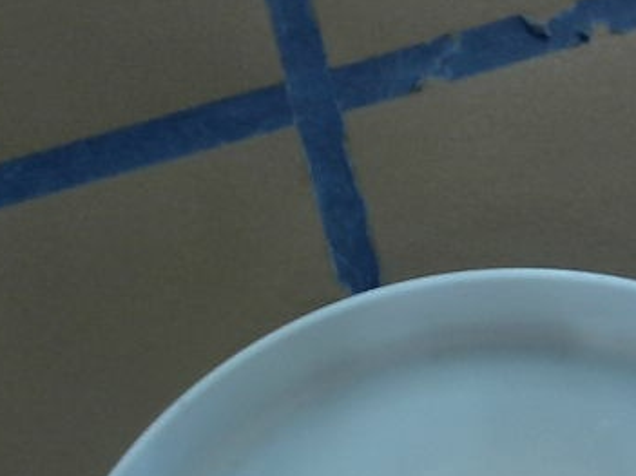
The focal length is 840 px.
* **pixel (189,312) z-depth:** 18.0 centimetres
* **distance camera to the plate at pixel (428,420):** 16.2 centimetres
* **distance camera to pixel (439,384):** 16.1 centimetres
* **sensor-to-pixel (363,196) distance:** 17.7 centimetres
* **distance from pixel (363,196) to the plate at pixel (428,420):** 4.9 centimetres
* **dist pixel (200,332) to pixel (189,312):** 0.5 centimetres
